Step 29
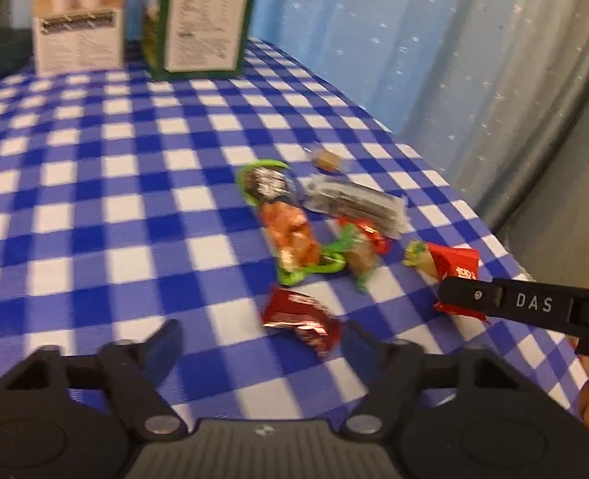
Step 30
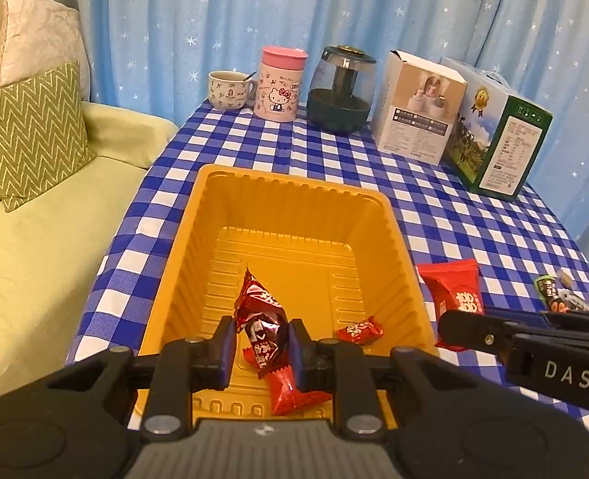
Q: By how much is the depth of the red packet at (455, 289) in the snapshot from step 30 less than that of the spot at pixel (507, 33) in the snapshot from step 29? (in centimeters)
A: 49.7 cm
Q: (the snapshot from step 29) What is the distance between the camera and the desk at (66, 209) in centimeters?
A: 22.0 cm
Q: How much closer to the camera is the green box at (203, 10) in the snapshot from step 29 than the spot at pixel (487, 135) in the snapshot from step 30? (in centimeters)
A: 18.6 cm
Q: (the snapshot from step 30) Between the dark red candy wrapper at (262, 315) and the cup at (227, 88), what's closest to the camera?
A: the dark red candy wrapper
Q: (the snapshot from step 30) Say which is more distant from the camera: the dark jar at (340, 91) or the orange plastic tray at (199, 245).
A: the dark jar
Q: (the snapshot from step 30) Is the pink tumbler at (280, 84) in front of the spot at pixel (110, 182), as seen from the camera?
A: yep
